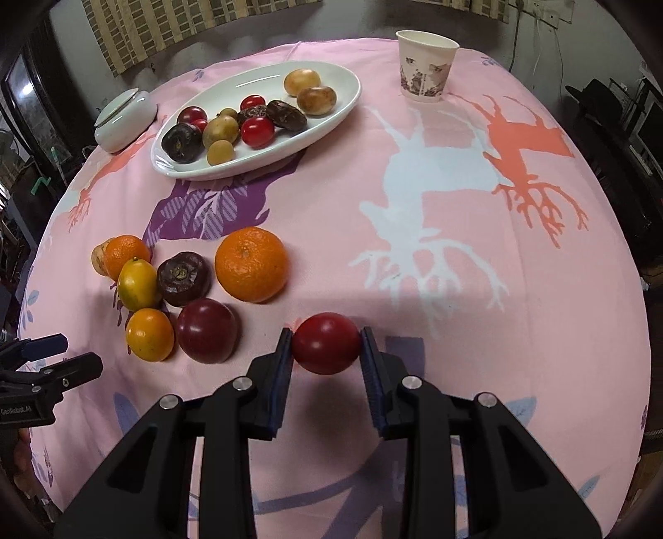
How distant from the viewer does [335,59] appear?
31.0 cm

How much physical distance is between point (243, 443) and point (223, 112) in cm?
29.6

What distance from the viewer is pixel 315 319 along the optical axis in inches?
4.52

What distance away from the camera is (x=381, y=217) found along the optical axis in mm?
179

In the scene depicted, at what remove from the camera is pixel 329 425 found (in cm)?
12.7

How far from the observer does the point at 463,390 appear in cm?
12.4

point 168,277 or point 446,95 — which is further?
point 446,95

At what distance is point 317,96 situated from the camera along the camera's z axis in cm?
21.1

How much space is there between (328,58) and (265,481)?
525 millimetres

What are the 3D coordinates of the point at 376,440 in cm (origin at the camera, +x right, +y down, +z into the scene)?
(2.7, 9.6, 12.0)

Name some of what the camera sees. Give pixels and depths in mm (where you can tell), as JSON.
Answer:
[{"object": "white oval plate", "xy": [343, 103]}, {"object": "dark red plum", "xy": [207, 335], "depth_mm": 130}, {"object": "pink cloth", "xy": [476, 290], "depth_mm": 145}, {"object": "red tomato", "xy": [325, 348], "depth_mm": 107}, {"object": "large orange", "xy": [251, 263], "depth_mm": 140}]

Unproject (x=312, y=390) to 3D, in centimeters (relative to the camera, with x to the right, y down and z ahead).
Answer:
(-0.9, 6.9, 13.7)

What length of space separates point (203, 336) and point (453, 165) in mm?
228

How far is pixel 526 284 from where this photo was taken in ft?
0.455

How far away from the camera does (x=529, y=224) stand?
0.153 meters

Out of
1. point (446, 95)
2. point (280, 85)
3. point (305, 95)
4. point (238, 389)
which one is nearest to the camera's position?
point (238, 389)

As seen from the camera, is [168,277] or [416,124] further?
[416,124]

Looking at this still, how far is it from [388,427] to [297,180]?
0.630 ft
